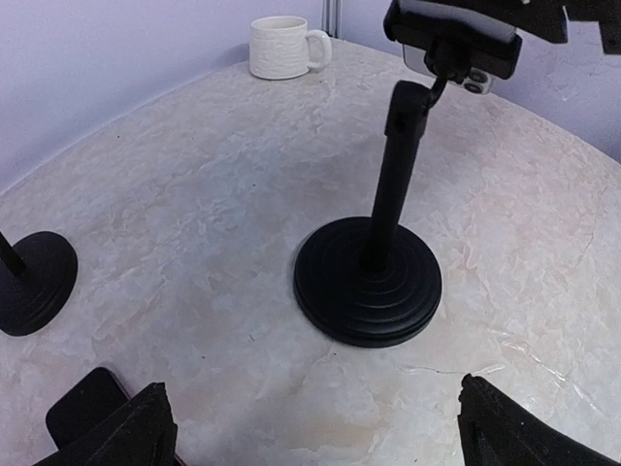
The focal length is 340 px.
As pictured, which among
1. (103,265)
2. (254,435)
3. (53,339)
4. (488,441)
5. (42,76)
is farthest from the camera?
(42,76)

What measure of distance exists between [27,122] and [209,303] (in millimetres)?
401

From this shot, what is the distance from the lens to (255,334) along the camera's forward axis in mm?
231

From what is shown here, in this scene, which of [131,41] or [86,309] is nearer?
[86,309]

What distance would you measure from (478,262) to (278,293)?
17.0 centimetres

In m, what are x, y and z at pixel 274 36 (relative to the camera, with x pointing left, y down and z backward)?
(0.054, -0.287, -0.441)

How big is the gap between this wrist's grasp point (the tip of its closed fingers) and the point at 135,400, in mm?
52

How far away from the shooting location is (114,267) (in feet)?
0.873

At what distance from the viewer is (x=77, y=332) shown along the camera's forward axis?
0.223m

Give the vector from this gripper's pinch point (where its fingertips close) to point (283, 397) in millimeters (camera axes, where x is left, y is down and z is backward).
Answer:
(19, 54, -107)

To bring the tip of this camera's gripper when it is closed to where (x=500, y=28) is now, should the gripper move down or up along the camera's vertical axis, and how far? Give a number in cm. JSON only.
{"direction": "up", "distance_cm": 13.4}

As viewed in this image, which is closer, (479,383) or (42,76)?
(479,383)

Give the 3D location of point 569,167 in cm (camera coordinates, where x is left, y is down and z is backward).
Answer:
(-35.2, -9.0, -37.0)

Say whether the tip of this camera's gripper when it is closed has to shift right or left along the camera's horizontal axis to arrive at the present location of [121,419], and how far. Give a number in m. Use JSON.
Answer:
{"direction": "left", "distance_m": 0.049}

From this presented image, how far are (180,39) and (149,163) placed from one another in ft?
0.888

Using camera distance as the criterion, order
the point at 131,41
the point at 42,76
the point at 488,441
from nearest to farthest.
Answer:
the point at 488,441 → the point at 42,76 → the point at 131,41

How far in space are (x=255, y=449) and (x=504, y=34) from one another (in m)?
0.251

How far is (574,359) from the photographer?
0.205m

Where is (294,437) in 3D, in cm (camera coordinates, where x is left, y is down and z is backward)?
(1.0, 12.4, -18.4)

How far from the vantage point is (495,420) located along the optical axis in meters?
0.070

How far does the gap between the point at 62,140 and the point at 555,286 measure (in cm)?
64.5

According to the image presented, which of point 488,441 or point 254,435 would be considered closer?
point 488,441

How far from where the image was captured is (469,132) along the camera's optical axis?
1.333ft

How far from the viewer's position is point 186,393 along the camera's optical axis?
0.200 metres

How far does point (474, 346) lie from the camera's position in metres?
0.221

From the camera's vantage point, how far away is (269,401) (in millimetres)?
200

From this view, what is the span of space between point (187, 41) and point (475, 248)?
534mm
